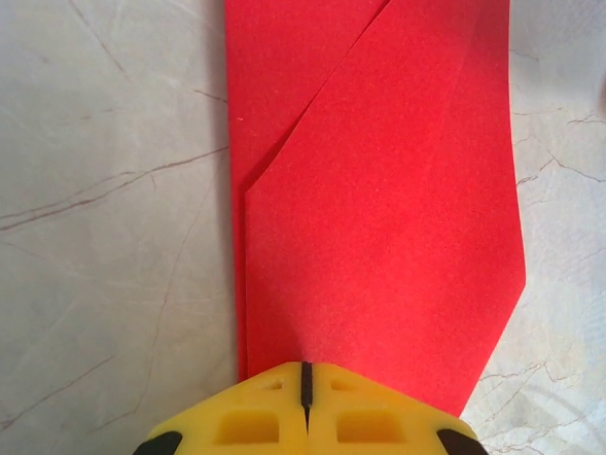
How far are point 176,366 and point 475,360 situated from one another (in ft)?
0.34

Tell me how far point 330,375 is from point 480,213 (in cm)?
7.4

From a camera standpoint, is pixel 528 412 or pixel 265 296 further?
pixel 528 412

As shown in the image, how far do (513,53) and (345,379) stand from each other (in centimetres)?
11.0

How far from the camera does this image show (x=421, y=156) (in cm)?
10.4

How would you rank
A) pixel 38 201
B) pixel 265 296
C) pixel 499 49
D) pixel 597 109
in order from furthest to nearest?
pixel 597 109, pixel 499 49, pixel 265 296, pixel 38 201

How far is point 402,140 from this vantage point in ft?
0.33

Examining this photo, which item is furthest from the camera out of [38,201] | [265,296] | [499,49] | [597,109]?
[597,109]

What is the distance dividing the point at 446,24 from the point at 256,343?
0.298 feet

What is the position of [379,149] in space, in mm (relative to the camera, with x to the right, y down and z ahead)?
(18, -18, 95)

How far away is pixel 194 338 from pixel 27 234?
3.4 cm

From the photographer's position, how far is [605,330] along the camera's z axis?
20.5 cm

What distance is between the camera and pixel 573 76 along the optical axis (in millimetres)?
147

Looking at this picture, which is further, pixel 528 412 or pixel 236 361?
pixel 528 412

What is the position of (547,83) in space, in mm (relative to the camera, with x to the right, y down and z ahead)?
(84, -49, 137)

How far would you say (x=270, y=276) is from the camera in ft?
0.27

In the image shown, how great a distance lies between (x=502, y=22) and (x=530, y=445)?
6.73 inches

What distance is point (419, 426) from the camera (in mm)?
63

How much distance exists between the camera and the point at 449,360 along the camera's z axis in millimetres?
127

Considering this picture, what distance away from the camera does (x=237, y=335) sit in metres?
0.08

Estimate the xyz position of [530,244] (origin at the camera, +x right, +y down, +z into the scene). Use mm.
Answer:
(83, 6, 147)

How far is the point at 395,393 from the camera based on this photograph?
0.241 feet

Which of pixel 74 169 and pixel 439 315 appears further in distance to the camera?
pixel 439 315
